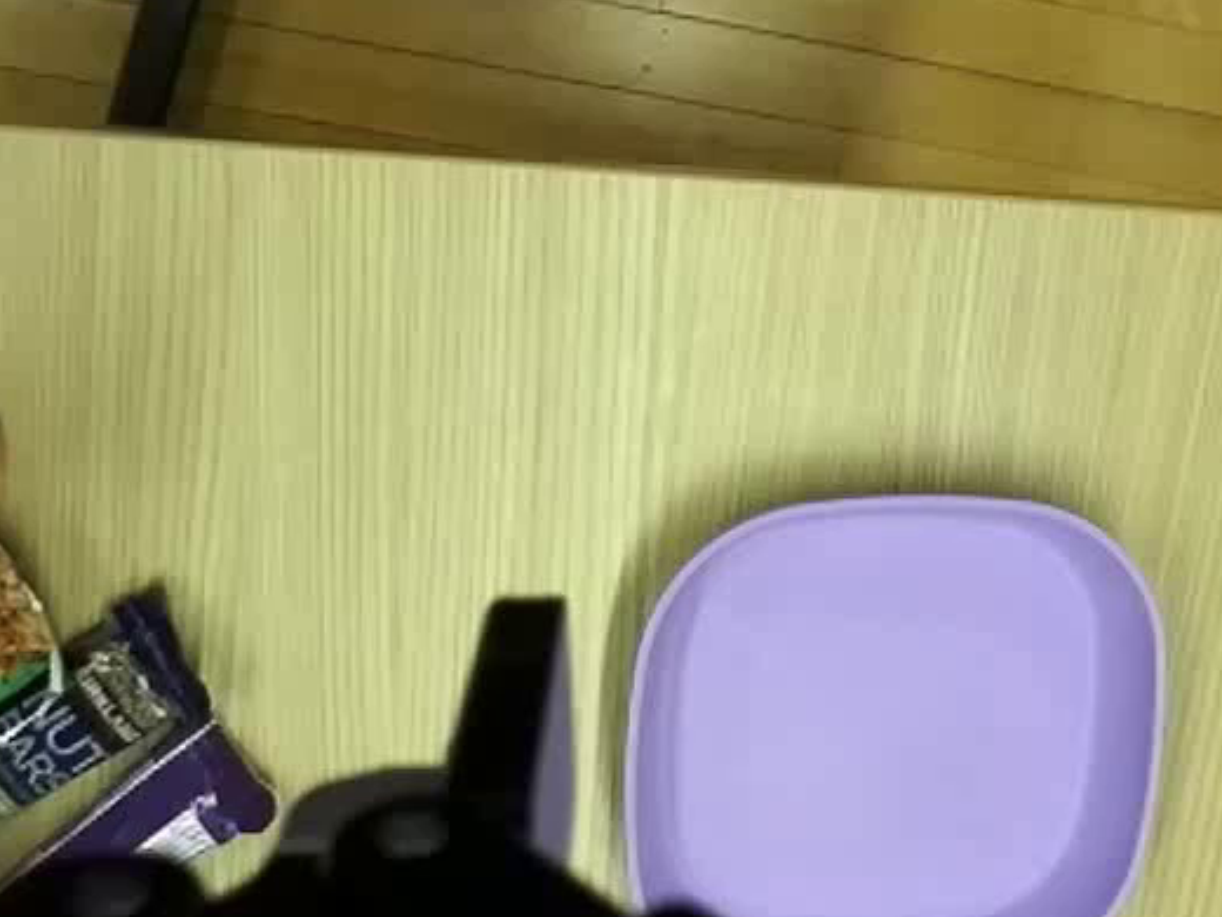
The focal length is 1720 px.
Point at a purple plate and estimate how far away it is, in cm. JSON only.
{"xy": [896, 685], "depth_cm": 60.2}
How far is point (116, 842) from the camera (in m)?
0.55
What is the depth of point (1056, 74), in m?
1.40
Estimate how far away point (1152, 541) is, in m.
0.60
